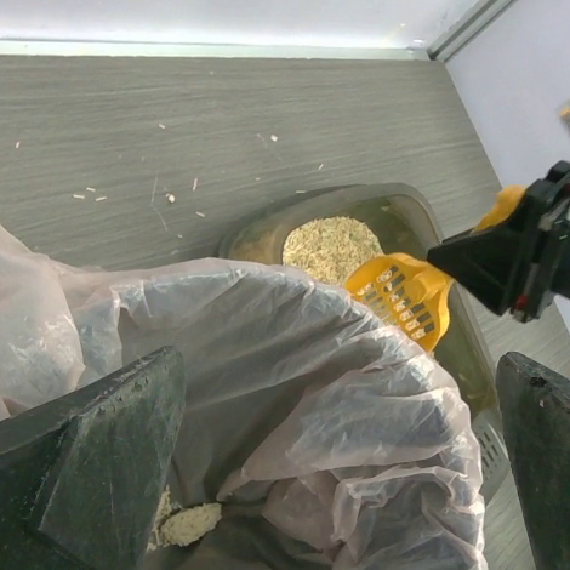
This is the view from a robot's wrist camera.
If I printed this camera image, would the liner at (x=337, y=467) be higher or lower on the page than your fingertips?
lower
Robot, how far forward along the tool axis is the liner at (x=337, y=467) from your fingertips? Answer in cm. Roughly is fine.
3
